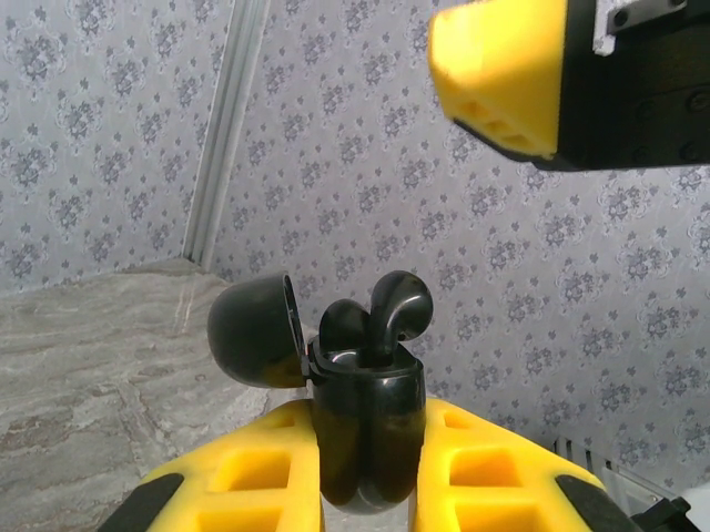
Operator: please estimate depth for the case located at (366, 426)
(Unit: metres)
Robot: 0.074 metres.
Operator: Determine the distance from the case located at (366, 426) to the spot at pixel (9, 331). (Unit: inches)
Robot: 23.2 inches.
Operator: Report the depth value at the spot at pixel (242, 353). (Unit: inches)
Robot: 3.5 inches.
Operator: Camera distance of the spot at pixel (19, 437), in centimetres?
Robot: 38.4 centimetres.
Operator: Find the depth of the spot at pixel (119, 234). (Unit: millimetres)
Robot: 702 millimetres.
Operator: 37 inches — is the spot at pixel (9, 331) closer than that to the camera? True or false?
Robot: True.
